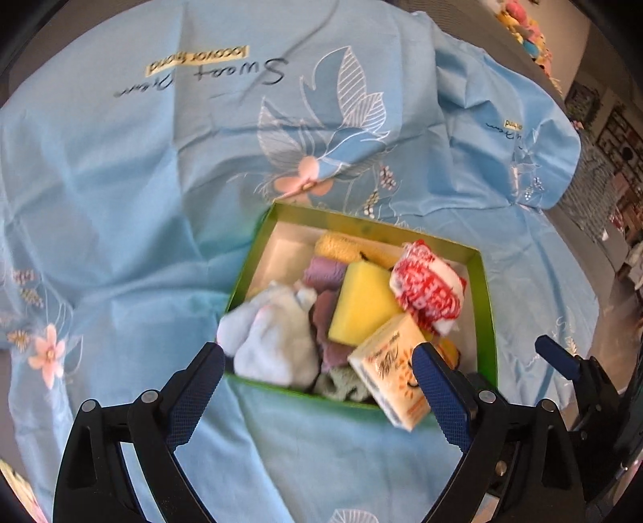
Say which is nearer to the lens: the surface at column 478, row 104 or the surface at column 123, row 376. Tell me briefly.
Going with the surface at column 123, row 376.

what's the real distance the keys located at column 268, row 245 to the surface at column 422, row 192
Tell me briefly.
The camera can't see the keys from here.

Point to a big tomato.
This photo doesn't show any big tomato.

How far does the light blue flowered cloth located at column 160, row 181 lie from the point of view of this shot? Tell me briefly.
Estimated at 19.0 centimeters.

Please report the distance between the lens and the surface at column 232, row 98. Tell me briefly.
I'd say 17.9 centimeters.

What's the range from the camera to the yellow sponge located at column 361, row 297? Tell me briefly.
Its depth is about 17.9 centimeters.

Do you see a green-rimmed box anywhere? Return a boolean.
True

